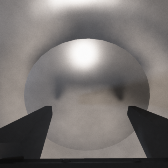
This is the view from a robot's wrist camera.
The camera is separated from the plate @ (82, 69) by 114 millimetres.
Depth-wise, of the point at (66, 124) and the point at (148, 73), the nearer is the point at (148, 73).
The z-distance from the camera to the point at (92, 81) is 119 millimetres.
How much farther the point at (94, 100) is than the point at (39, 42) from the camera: 25 millimetres.
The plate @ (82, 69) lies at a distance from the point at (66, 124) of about 76 millimetres.
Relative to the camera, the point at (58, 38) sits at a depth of 103 millimetres.
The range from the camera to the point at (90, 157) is 155 millimetres.
